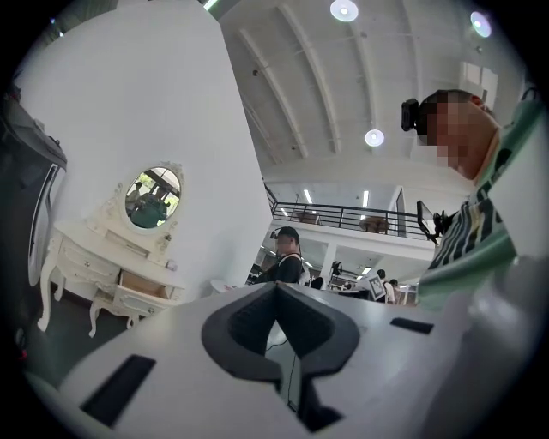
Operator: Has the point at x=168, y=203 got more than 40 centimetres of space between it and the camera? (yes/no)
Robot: yes
